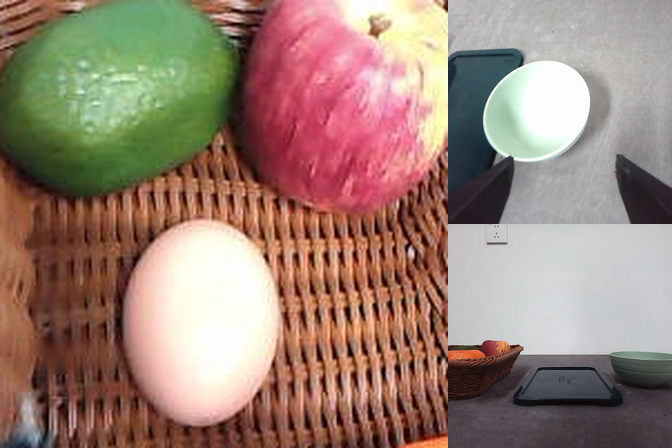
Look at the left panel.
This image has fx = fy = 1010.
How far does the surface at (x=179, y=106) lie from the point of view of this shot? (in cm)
30.2 cm
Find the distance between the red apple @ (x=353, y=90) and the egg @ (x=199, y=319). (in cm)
8.1 cm
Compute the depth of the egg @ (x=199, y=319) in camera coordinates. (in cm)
27.2 cm
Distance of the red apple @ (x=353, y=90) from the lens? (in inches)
11.5 in
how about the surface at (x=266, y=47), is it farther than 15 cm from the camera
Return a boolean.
True
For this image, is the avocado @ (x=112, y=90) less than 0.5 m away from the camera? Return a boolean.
True
